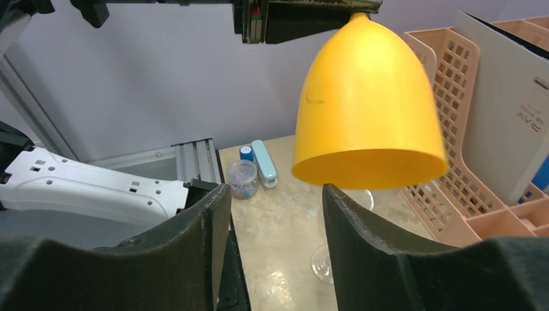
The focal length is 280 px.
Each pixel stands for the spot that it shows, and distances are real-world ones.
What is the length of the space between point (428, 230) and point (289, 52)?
0.444 metres

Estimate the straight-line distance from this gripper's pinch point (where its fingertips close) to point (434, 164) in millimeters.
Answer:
93

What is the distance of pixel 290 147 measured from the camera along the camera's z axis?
26.51 inches

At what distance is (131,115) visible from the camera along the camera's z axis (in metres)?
0.594

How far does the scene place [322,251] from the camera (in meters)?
0.482

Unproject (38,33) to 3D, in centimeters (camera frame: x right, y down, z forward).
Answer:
(-39.1, -20.5, 45.0)

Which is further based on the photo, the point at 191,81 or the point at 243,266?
the point at 191,81

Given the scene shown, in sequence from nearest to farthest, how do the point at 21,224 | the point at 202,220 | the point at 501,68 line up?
the point at 202,220 → the point at 501,68 → the point at 21,224

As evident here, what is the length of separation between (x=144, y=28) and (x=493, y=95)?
1.904 feet

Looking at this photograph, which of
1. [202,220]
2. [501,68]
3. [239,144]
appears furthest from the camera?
[239,144]

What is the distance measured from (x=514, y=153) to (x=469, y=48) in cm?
17.8

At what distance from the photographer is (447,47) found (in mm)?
485

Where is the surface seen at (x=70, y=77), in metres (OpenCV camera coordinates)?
(-0.384, -0.152, 0.509)

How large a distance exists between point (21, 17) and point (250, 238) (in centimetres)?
41.0

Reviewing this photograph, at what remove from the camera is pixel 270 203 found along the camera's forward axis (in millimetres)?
559

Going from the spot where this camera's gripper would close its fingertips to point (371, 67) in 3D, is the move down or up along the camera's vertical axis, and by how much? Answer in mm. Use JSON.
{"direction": "up", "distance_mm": 65}

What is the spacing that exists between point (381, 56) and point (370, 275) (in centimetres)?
12.0

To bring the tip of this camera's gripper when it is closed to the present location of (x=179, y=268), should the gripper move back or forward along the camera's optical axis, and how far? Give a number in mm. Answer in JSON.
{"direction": "back", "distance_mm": 76}

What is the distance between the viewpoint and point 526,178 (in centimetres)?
41.0

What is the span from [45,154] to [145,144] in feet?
1.060

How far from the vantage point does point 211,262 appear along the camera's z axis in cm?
10.6

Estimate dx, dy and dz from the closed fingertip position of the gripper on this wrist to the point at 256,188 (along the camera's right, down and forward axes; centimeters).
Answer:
(-4.6, 4.1, 42.0)

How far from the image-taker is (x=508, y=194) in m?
0.441

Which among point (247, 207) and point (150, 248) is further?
point (247, 207)

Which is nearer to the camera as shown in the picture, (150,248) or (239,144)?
(150,248)

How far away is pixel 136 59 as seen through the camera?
0.520 meters

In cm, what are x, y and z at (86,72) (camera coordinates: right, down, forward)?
(-35.6, -16.0, 51.2)
